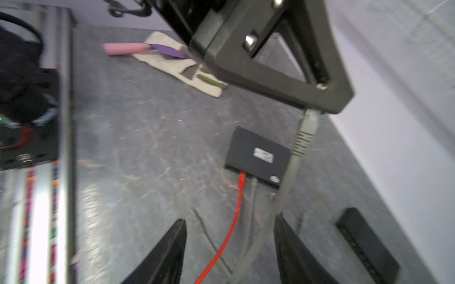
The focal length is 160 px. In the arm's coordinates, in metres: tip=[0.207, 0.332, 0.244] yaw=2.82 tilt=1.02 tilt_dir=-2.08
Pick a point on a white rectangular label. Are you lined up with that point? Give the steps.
White rectangular label: at (261, 154)
Where the gripper would land if it went straight down: (191, 233)
Gap right in the picture ≈ 0.145 m
Gap up in the picture ≈ 0.153 m
Picture right, in the arm's axes = (cos(yaw), sin(yaw)) = (cos(2.82), sin(2.82)) = (-0.949, 0.316)
Picture up, in the arm's axes = (-sin(yaw), cos(yaw)) = (-0.316, -0.949)
Move = gap right × picture right + gap up × picture up = 0.145 × (-0.949, 0.316) + 0.153 × (-0.316, -0.949) = (-0.186, -0.099) m
New position = tip + move = (0.207, 0.332) + (-0.186, -0.099) = (0.021, 0.233) m
Length of the move = √((-0.186)² + (-0.099)²) = 0.211 m
Lined up (within 0.02 m)? 0.211 ≥ 0.02, so no
